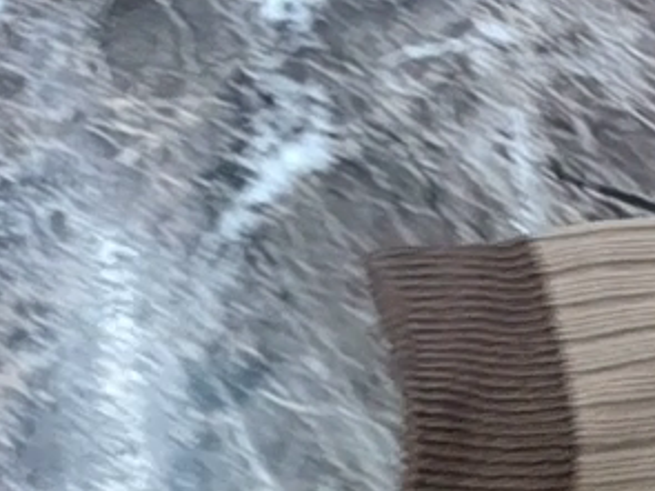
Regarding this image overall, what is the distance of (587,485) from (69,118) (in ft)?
0.38

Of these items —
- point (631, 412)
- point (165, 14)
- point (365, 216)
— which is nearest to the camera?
point (631, 412)

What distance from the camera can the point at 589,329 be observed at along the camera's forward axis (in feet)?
0.38

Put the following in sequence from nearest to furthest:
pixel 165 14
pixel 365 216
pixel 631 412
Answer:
1. pixel 631 412
2. pixel 365 216
3. pixel 165 14

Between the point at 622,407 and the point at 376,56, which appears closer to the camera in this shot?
the point at 622,407

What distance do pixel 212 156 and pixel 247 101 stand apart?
1.4 centimetres

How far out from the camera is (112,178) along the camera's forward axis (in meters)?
0.14

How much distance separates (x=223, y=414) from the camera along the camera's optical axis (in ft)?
0.39

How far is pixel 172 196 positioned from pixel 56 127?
3.2 cm

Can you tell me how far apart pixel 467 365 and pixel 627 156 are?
0.05 metres

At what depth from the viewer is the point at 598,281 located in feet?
0.40

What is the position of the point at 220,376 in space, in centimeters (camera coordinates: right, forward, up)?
(-1.7, 12.1, -2.1)

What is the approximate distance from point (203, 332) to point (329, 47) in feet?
0.21

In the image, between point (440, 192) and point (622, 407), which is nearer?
point (622, 407)

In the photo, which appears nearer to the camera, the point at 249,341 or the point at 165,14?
the point at 249,341

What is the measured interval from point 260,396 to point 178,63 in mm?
71

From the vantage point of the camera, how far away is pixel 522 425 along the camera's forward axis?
112 mm

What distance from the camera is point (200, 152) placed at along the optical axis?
0.14m

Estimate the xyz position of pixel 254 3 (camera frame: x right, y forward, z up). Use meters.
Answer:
(-0.016, 0.157, 0.052)

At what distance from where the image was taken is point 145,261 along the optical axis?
0.13 m

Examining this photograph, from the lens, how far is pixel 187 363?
0.402ft

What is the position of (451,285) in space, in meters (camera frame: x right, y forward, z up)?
(0.021, 0.125, -0.007)

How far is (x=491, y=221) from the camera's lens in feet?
0.43
